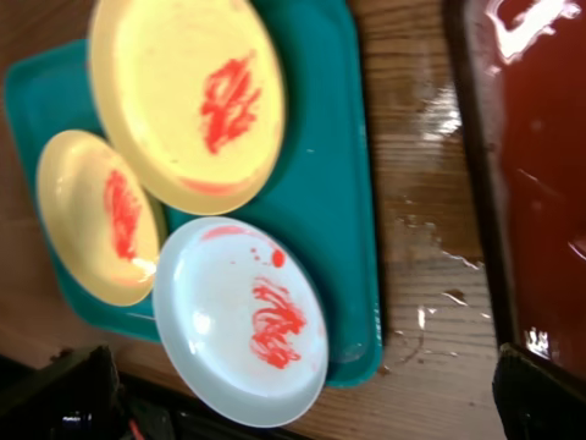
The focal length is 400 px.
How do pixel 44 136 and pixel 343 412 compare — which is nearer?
pixel 343 412

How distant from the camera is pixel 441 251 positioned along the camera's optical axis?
0.857 ft

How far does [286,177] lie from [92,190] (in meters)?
0.241

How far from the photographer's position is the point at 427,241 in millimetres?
264

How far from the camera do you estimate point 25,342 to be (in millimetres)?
649

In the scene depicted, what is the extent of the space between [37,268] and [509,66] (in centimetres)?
60.3

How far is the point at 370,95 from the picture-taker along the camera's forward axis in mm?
256

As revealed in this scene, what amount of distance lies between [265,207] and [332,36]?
13.6cm

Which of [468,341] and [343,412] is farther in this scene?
[343,412]

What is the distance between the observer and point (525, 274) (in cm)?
23.3

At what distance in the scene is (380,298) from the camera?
0.966 ft

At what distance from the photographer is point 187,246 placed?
0.364 m

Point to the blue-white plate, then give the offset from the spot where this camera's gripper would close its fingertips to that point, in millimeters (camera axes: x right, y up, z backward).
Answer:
(221, 319), offset (-70, -60, -282)

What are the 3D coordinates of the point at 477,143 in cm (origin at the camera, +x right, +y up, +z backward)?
(10.8, 4.5, -22.8)

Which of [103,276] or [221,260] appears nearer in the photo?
[221,260]

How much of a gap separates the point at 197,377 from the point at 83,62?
32.6cm

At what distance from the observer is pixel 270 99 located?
10.88 inches

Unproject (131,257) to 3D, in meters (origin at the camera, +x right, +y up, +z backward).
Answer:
(-0.171, -0.039, -0.423)
